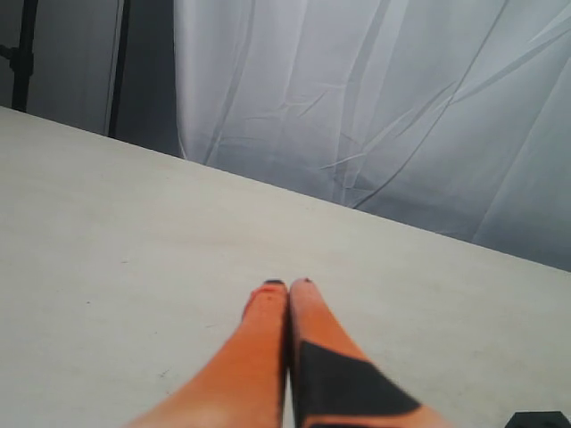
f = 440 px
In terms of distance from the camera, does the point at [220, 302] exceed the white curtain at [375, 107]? no
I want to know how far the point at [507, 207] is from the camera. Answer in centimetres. 79.4cm
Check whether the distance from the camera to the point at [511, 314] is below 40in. yes
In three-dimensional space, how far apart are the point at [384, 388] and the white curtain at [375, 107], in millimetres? 699mm
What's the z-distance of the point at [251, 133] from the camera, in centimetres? 75.8cm
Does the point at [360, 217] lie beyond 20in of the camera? yes
